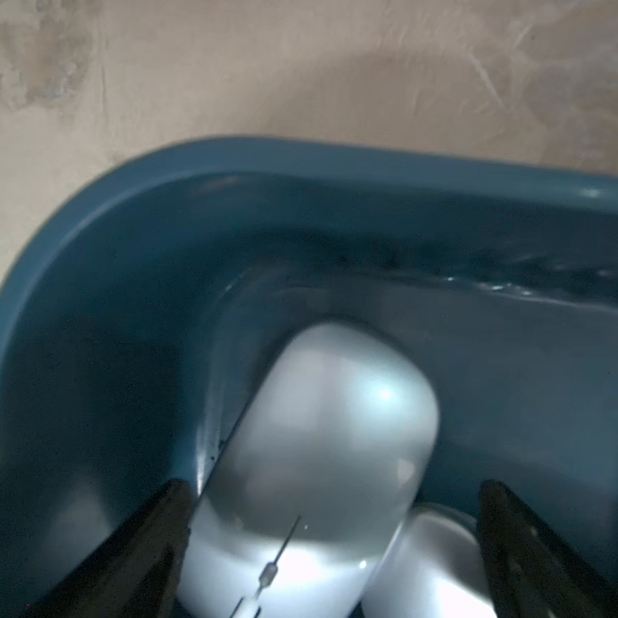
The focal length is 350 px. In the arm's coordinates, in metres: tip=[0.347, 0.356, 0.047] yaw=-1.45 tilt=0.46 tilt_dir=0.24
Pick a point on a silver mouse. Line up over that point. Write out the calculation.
Silver mouse: at (315, 428)
Where the gripper would land: (337, 494)
Gap right in the image ≈ -0.006 m
Gap up in the image ≈ 0.017 m
Image right, in the arm's axes = (cos(yaw), sin(yaw)) = (cos(-1.45), sin(-1.45)) = (0.121, -0.993)
Image up, in the arm's axes = (-sin(yaw), cos(yaw)) = (0.993, 0.121)
Move = gap right × image right + gap up × image up = -0.006 × (0.121, -0.993) + 0.017 × (0.993, 0.121) = (0.016, 0.008) m
New position = tip + move = (0.347, 0.356) + (0.016, 0.008) = (0.363, 0.364) m
Length of the move = √(0.016² + 0.008²) = 0.018 m
Lined up before the move (within 0.02 m)? 0.018 < 0.02, so yes
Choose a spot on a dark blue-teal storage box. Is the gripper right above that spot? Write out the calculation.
Dark blue-teal storage box: at (327, 160)
Where the gripper would land: (337, 494)
Gap right in the image ≈ 0.001 m
Gap up in the image ≈ 0.072 m
Image right, in the arm's axes = (cos(yaw), sin(yaw)) = (cos(-1.45), sin(-1.45)) = (0.121, -0.993)
Image up, in the arm's axes = (-sin(yaw), cos(yaw)) = (0.993, 0.121)
Move = gap right × image right + gap up × image up = 0.001 × (0.121, -0.993) + 0.072 × (0.993, 0.121) = (0.072, 0.008) m
New position = tip + move = (0.347, 0.356) + (0.072, 0.008) = (0.419, 0.364) m
Length of the move = √(0.072² + 0.008²) = 0.072 m
Lined up (within 0.02 m)? 0.072 ≥ 0.02, so no
